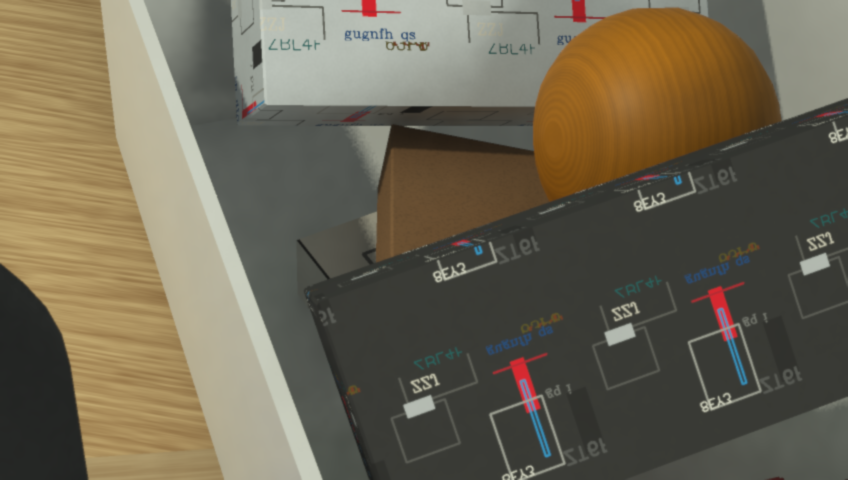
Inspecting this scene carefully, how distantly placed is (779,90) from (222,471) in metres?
0.28

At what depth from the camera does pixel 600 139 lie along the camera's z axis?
49.6 cm

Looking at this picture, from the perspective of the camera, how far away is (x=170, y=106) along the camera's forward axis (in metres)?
0.51

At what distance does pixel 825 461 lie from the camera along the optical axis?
563 millimetres

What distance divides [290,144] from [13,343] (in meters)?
0.43

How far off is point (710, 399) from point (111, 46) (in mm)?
318

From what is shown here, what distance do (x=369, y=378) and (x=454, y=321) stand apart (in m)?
0.03

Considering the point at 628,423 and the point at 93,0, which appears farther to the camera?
the point at 93,0

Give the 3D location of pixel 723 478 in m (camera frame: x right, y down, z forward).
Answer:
(0.103, 0.082, 0.555)

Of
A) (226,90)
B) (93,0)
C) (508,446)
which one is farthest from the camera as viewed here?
(93,0)

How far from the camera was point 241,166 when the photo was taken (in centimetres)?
67.2

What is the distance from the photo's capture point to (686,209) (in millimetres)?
413

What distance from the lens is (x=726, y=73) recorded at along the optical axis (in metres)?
0.50

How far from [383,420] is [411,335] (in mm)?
22

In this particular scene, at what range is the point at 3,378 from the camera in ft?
0.81

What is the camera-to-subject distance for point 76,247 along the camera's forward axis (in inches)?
25.07

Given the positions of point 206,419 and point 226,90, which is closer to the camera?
point 206,419

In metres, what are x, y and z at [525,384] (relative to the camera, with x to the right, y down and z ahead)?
(0.026, 0.037, 0.409)

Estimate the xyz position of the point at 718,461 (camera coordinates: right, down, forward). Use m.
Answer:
(0.102, 0.077, 0.561)

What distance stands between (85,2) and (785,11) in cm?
32.9

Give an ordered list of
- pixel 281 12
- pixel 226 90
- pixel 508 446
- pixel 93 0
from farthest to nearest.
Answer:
pixel 93 0, pixel 226 90, pixel 281 12, pixel 508 446

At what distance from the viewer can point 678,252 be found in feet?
1.36

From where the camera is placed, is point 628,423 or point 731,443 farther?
point 731,443
